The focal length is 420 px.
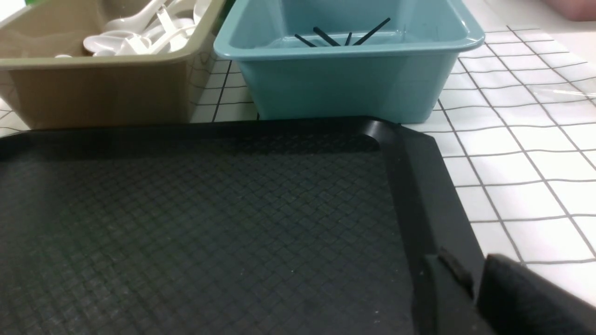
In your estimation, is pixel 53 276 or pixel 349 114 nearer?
pixel 53 276

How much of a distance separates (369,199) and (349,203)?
0.053ft

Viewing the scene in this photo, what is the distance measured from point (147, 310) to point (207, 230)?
0.246 ft

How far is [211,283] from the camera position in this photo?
0.945ft

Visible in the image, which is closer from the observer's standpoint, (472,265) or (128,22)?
(472,265)

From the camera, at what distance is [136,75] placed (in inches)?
15.44

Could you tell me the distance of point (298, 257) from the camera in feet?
0.99

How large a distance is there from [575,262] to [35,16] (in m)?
0.61

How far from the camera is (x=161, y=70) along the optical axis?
388 mm

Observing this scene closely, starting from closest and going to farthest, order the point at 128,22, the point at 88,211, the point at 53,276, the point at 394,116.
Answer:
the point at 53,276 < the point at 88,211 < the point at 394,116 < the point at 128,22

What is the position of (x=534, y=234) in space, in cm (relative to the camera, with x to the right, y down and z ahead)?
(16.5, 4.3, 30.8)

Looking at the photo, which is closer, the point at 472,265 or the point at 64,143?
the point at 472,265

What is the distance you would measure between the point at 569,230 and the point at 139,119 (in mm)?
402

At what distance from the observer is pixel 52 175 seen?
0.40 m

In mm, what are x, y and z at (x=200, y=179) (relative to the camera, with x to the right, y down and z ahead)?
(-96, 4, 380)

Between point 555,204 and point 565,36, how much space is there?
1.165 ft

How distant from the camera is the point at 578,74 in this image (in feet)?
1.60

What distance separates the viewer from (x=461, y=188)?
1.150 ft

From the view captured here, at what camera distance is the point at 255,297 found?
0.910 ft

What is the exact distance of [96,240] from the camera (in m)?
0.33

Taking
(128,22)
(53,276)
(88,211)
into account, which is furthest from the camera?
(128,22)

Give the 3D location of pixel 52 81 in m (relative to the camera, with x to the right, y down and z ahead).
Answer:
(-0.237, -0.087, 0.396)

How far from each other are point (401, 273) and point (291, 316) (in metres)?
0.08
